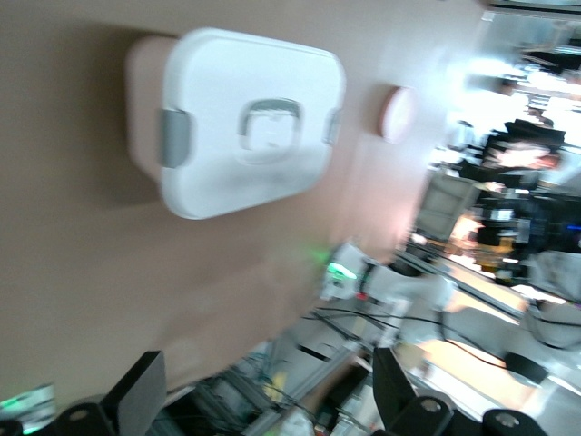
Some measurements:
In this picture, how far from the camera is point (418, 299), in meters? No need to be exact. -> 1.11 meters
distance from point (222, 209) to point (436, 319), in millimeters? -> 823 millimeters
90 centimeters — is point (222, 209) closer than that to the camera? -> Yep
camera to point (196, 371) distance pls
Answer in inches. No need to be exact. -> 35 inches
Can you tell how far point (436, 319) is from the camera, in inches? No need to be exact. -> 41 inches
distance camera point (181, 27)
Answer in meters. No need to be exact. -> 0.51 meters
